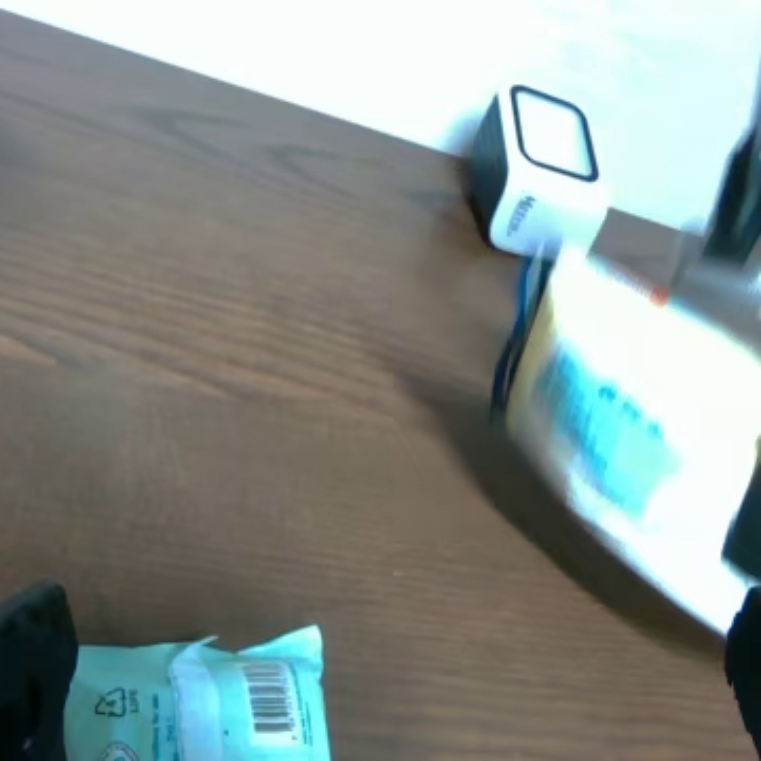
Measure the sideways offset of the barcode at pixel (263, 673) from the jaws.
4 centimeters left, more or less.
How far should I advance the hand so its fingertips are level with the barcode at pixel (263, 673)?
The barcode at pixel (263, 673): 8 centimeters.
So how far away from us is the pale green packet at pixel (184, 700) in this picture?
It's 19 centimeters away.
